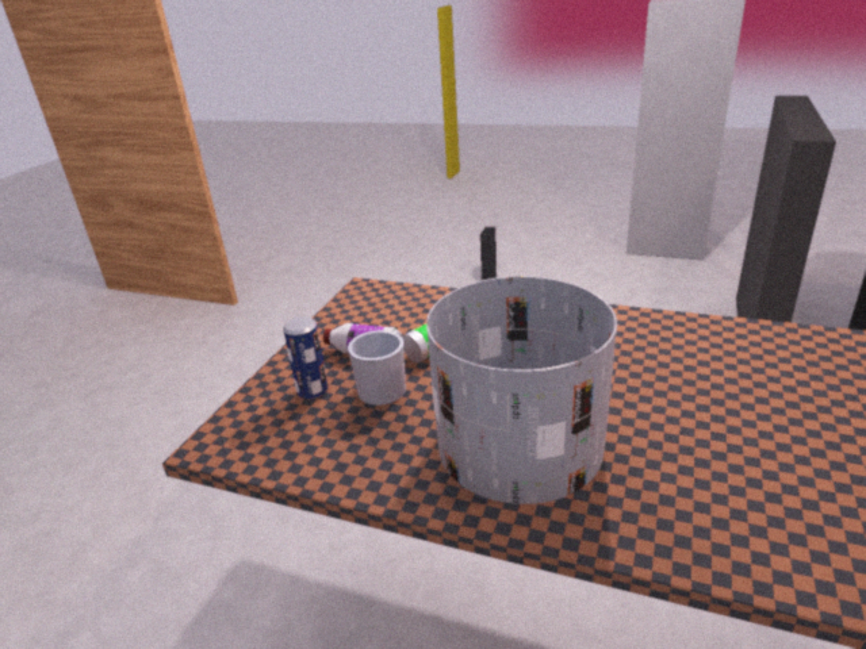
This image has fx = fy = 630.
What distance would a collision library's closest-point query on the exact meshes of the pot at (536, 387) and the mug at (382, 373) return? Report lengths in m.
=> about 0.097m
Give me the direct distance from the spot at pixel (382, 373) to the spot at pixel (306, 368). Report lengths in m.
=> about 0.126m
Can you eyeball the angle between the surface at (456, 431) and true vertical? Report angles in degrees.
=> about 1 deg
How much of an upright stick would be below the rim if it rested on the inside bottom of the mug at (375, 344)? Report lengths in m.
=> about 0.086m
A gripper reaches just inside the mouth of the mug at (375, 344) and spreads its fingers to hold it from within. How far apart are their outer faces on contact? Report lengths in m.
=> about 0.080m
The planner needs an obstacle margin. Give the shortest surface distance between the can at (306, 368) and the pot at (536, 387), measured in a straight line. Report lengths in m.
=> about 0.220m
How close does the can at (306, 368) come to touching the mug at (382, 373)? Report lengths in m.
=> about 0.048m
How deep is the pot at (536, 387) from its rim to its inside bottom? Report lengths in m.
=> about 0.207m
